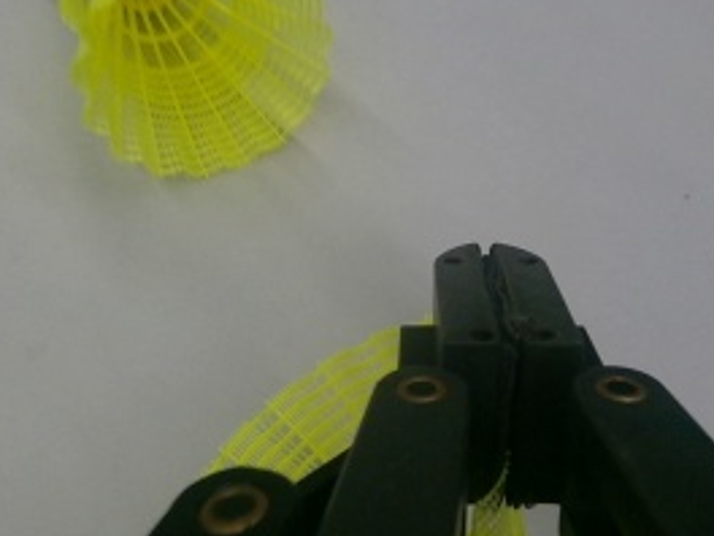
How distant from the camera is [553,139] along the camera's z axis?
198 mm

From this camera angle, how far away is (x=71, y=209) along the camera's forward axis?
6.53 inches

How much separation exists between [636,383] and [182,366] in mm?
111

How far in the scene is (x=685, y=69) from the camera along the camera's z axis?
22.4 cm

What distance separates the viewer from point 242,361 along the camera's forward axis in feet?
0.499

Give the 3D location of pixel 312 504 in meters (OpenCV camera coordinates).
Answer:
(-0.005, 0.026, 0.065)

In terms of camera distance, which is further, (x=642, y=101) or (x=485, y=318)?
(x=642, y=101)

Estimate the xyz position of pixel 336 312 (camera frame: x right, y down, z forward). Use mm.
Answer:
(-5, 12, 160)

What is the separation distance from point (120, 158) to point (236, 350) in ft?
0.219

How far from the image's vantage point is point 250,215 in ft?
0.561

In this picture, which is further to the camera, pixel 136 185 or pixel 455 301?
pixel 136 185

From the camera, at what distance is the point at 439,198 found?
181 mm

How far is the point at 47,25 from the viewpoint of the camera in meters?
0.193

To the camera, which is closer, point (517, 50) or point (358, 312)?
point (358, 312)

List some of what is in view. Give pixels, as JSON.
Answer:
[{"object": "yellow mesh skirt", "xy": [309, 418]}]

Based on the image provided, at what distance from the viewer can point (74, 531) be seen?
0.132m

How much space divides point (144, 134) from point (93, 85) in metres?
0.017

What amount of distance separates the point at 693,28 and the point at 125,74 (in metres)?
0.225
